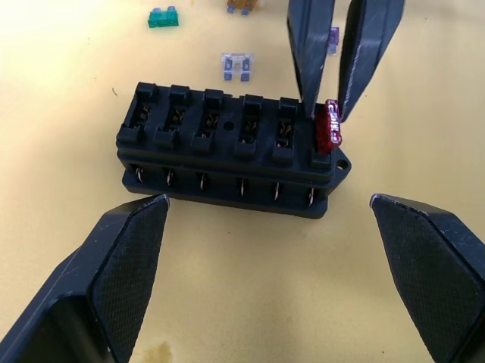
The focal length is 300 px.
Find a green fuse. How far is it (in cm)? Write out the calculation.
Position in the image: (159, 18)
Edge pixels: (149, 18), (177, 15)
Size in the image = √((177 − 149)² + (18 − 15)²) = 28 px
Actual size ≈ 1.9 cm
Distance from the camera = focal length × actual size / size in the image = 300 × 1.9 / 28 = 20.4 cm
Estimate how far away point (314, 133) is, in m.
0.123
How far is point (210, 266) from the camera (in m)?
0.127
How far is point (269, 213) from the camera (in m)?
0.138
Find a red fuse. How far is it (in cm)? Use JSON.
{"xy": [329, 136], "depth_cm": 11.1}
